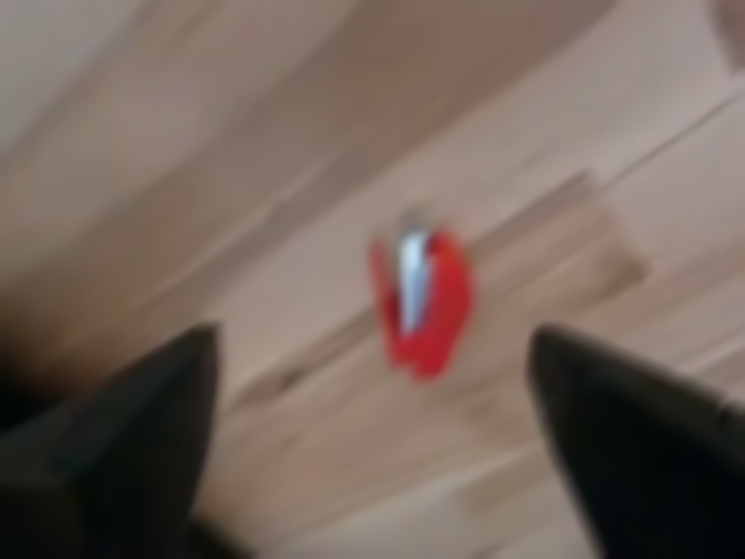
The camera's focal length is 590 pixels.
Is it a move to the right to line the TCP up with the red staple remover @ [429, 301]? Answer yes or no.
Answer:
yes
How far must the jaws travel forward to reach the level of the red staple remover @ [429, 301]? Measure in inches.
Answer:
2 in or so.
